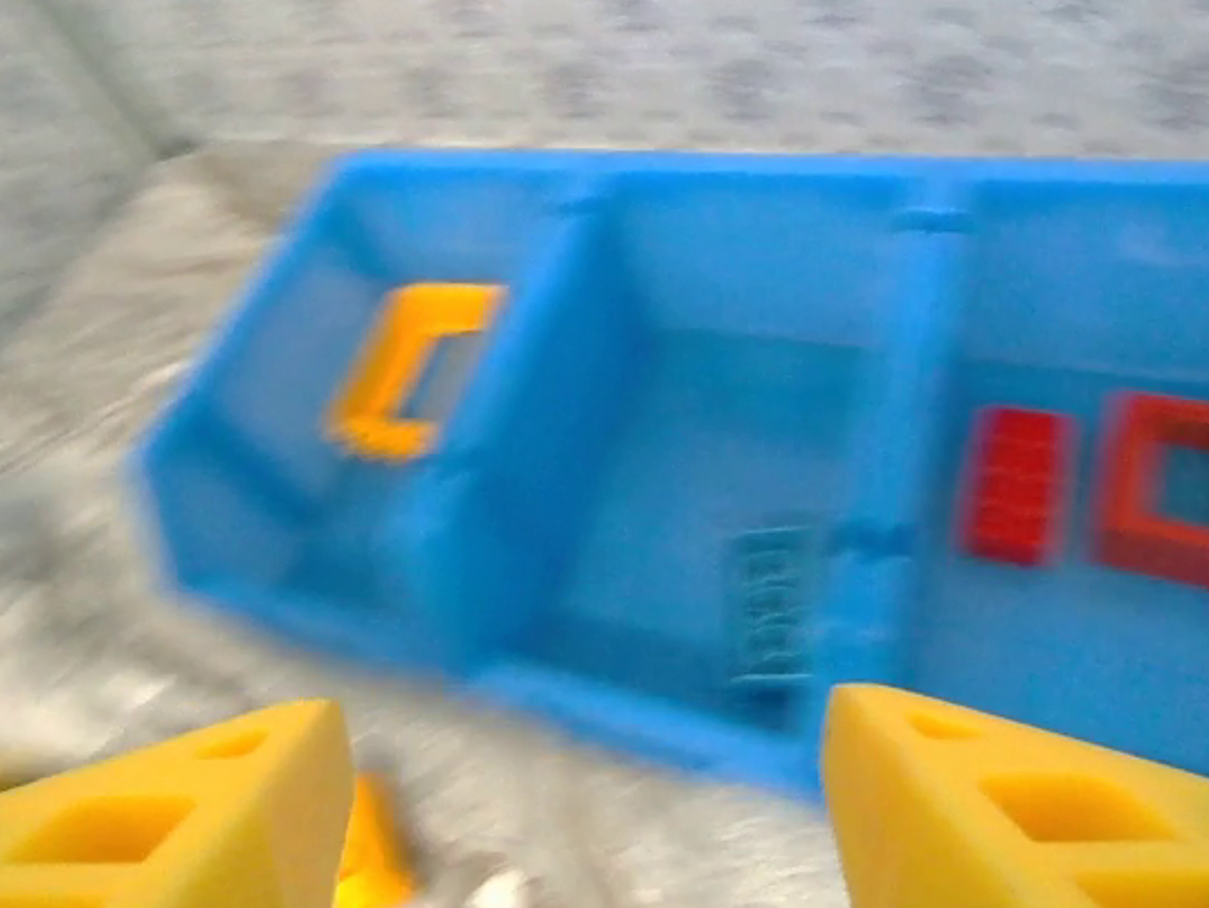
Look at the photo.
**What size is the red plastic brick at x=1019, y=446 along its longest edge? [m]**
0.065m

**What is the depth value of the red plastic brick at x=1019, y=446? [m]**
0.363m

